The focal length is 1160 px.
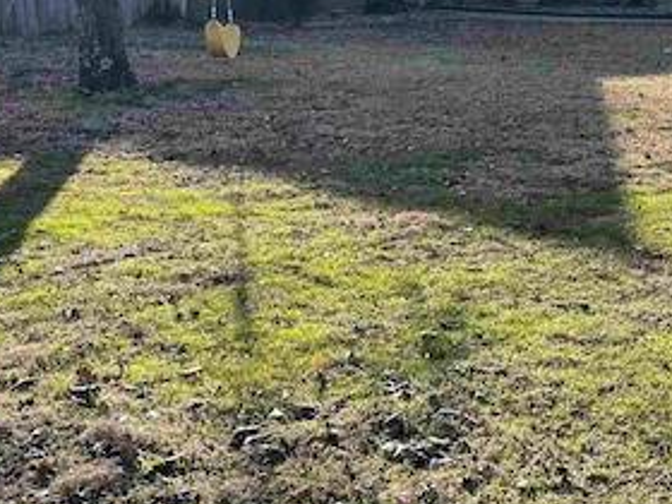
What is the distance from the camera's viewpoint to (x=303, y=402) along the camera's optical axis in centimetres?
376

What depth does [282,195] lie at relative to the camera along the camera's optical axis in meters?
6.39

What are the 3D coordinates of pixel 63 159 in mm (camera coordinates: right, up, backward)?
(-1667, 584, -7456)

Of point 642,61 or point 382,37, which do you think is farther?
point 382,37

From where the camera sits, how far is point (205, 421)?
365 cm

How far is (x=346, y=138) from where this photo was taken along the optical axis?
7.98 metres

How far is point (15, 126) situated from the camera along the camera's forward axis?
861cm

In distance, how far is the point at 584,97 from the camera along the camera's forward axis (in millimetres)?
9755

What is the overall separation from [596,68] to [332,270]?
7.61 meters

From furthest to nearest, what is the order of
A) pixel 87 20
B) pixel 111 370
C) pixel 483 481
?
pixel 87 20 → pixel 111 370 → pixel 483 481

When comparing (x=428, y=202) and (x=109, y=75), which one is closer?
(x=428, y=202)

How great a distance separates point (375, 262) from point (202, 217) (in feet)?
3.91

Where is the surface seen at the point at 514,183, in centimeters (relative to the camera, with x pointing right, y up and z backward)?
(102, 39, -655)

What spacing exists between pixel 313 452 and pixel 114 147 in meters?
4.78

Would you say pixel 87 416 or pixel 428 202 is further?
pixel 428 202

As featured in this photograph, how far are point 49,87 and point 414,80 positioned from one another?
3.24m

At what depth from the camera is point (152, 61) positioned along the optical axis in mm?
12259

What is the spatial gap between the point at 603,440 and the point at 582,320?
99 cm

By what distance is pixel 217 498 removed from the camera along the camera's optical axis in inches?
127

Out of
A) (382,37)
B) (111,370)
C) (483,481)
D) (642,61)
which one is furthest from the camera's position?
(382,37)

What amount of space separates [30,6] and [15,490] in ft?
40.5

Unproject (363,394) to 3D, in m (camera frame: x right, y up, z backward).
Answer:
(0.09, -0.46, -3.79)

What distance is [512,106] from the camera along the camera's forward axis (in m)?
9.28
